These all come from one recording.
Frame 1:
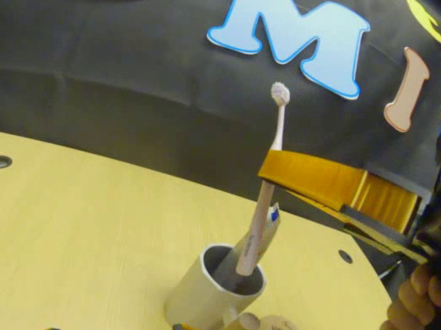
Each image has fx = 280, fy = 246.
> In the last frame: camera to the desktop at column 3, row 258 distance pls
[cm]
22.1
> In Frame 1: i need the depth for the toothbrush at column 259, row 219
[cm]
23.1
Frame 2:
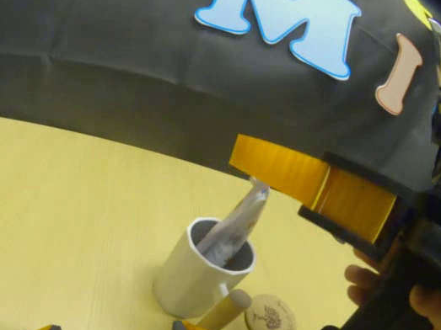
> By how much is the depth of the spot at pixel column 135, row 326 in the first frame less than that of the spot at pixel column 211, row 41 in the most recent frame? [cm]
36.2
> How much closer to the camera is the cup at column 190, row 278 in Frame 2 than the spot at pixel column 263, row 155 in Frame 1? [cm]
47.8
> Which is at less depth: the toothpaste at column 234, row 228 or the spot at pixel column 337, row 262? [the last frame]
toothpaste at column 234, row 228
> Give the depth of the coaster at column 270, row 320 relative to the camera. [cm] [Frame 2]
30.7
